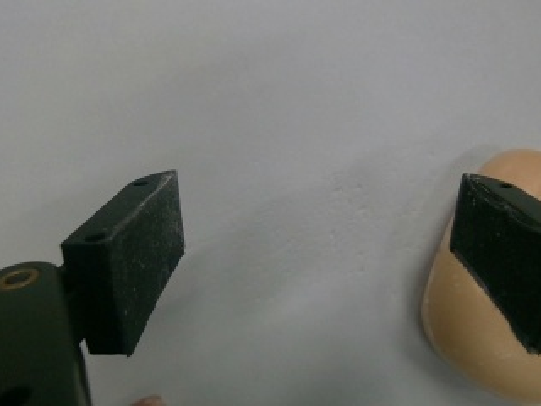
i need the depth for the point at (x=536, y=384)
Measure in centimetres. The depth of the point at (x=536, y=384) is 10.7 cm.
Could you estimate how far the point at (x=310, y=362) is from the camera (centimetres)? The range from the camera to the point at (x=310, y=362) is 12.5 cm.
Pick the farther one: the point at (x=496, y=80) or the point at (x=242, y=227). Given the point at (x=496, y=80) and the point at (x=242, y=227), the farther one from the lens is the point at (x=496, y=80).
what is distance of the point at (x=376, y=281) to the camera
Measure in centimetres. In camera coordinates, the point at (x=376, y=281) has a depth of 13.5 cm.
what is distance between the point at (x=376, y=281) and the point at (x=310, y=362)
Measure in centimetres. A string stretched from the point at (x=376, y=281) to the point at (x=310, y=362) would measure 3.8 cm.
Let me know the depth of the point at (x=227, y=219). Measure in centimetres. The distance between the lens and the point at (x=227, y=219) is 14.0 cm.
